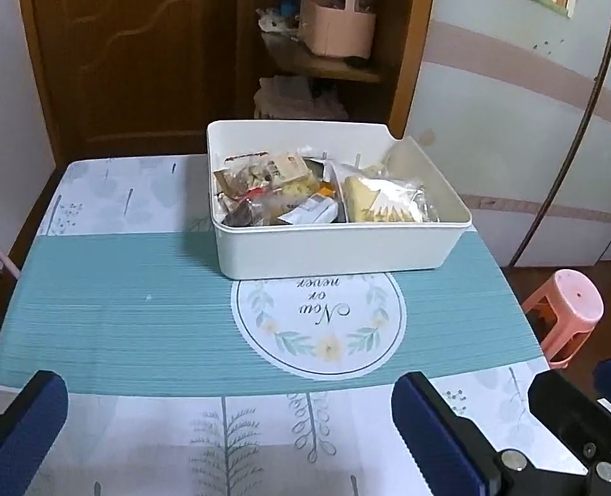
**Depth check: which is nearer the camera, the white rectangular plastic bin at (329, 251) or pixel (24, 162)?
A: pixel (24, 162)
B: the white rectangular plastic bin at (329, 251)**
B

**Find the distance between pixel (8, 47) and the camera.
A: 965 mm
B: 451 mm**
A

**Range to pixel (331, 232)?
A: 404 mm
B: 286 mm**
A

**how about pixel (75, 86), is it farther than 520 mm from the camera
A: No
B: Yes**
B

